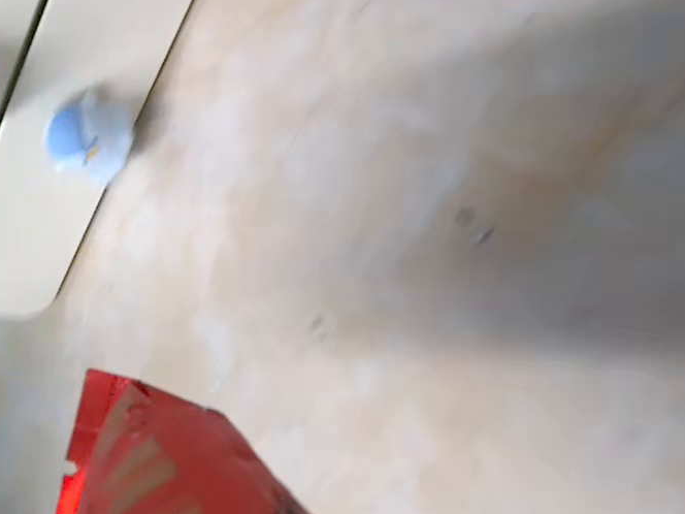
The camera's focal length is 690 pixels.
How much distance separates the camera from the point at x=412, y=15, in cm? 21.0 cm.
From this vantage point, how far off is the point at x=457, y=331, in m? 0.189 m.
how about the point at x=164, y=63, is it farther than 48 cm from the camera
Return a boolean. False
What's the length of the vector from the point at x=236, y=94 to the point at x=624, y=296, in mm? 130 mm.
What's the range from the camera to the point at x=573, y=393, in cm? 17.3 cm.
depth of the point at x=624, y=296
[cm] 17.2 cm.
